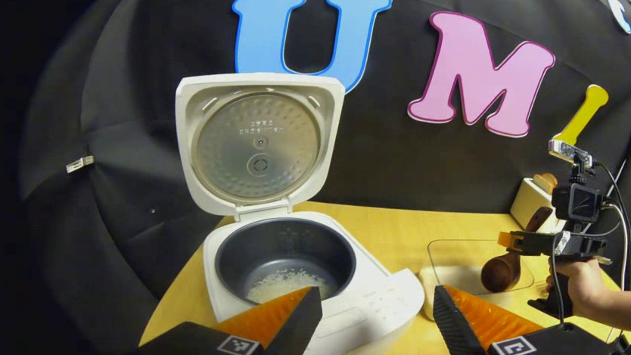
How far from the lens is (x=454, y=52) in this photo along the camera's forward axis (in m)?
0.386

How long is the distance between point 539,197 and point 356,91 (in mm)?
641

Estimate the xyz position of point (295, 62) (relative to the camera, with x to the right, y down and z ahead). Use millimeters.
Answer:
(-56, -268, 456)

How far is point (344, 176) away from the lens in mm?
636

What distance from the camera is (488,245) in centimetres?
39.6

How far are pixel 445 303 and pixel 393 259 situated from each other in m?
0.435

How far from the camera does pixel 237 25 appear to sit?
0.411 metres

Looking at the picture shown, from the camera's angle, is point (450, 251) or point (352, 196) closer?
point (450, 251)

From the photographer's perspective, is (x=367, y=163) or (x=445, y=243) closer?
(x=445, y=243)

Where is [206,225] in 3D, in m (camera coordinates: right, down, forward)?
(-0.371, 0.170, 0.745)

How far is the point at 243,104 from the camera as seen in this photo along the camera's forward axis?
0.978 feet

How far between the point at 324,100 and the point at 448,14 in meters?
0.349

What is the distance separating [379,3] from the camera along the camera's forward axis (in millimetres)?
357

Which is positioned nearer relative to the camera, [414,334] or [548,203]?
[414,334]

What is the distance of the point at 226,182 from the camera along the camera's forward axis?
361mm

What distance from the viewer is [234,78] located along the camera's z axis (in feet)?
0.888

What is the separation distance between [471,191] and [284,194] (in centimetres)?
54.4

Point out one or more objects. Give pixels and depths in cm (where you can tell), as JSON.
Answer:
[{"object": "clear tub", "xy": [463, 260]}, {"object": "little rice", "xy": [285, 281], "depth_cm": 38.9}]
